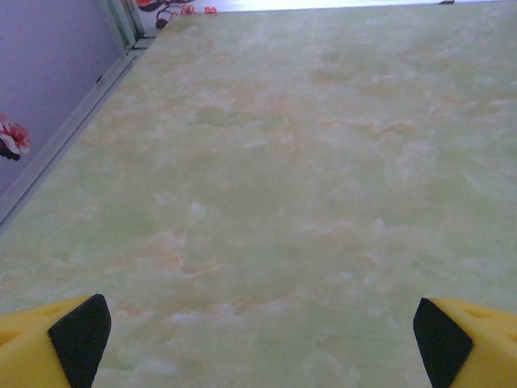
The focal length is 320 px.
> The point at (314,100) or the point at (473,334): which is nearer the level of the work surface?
the point at (314,100)
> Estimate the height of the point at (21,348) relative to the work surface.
roughly 0.103 m
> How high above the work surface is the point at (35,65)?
roughly 0.024 m
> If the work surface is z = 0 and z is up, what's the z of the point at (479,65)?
roughly 0.000 m
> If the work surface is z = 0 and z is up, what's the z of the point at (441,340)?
roughly 0.075 m
